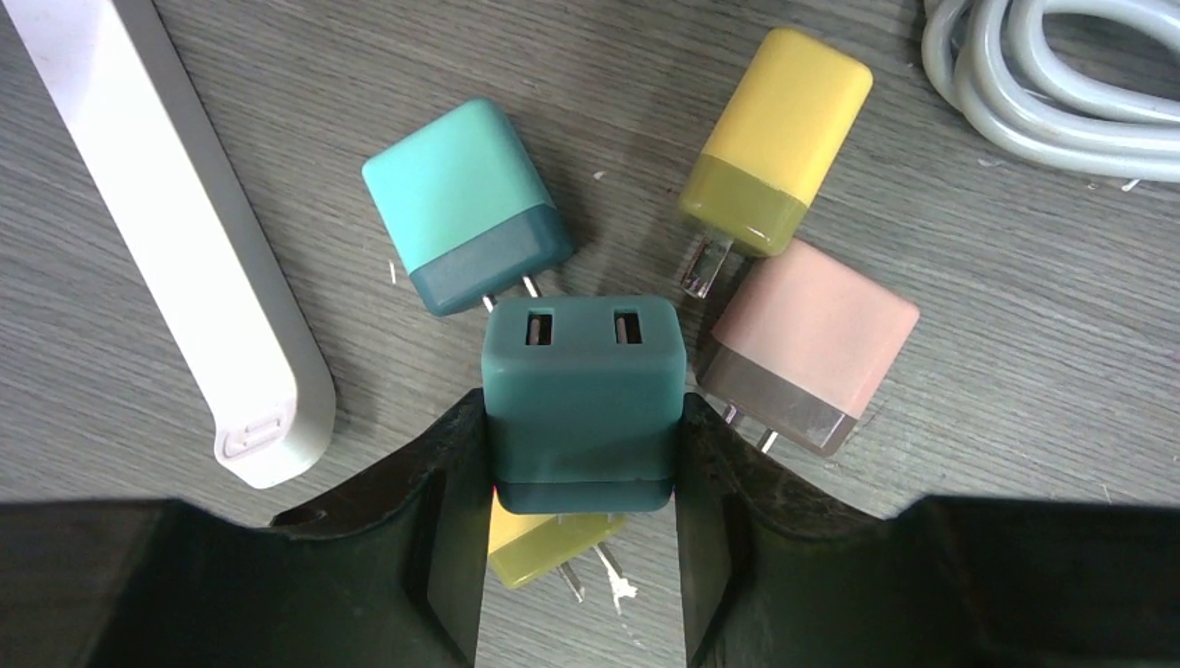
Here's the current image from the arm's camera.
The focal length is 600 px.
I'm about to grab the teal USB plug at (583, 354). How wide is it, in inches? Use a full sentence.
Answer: The estimated width of the teal USB plug at (583, 354) is 1.6 inches.
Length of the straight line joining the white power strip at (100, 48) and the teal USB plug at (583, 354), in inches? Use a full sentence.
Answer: Between the white power strip at (100, 48) and the teal USB plug at (583, 354), the distance is 6.5 inches.
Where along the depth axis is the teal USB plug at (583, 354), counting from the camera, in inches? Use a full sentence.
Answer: Measured from the camera, the teal USB plug at (583, 354) is 4.6 inches away.
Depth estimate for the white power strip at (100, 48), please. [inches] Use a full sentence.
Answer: The distance from the camera to the white power strip at (100, 48) is 6.5 inches.
